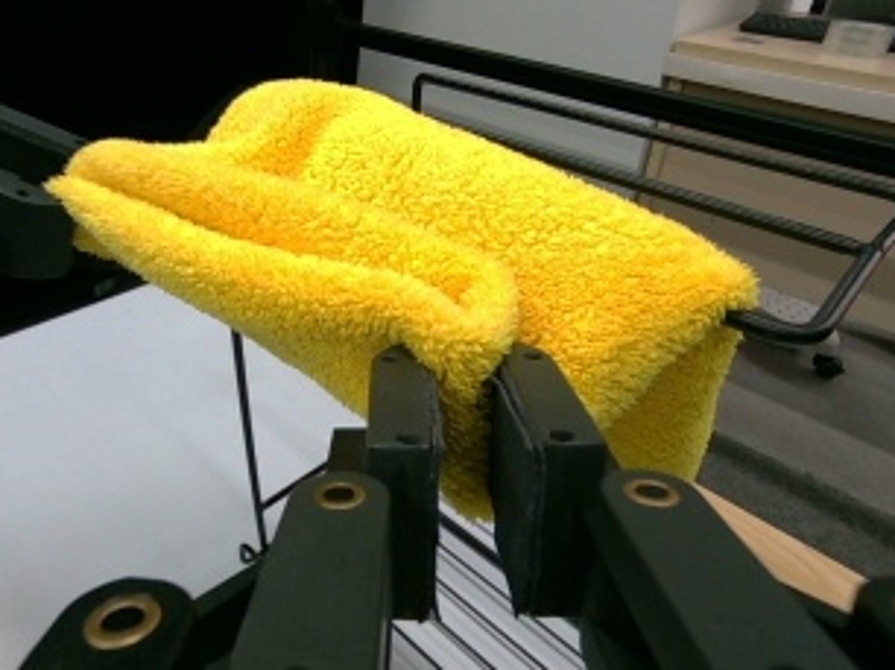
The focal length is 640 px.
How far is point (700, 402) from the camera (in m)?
0.113
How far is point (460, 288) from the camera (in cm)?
10.6
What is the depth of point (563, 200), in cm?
12.1
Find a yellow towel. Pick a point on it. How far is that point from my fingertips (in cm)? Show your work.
Where the fingertips would meet: at (449, 399), depth ~ 11.2 cm
Yellow towel: at (361, 232), depth ~ 11.9 cm
Forward = object depth - fingertip depth = 11.9 - 11.2 = 0.7 cm
Right of the fingertips ~ -1.6 cm
Down from the fingertips ~ -3.1 cm
Distance = sqrt(forward**2 + right**2 + down**2) = sqrt(0.7**2 + (-1.6)**2 + (-3.1)**2) = 3.6 cm
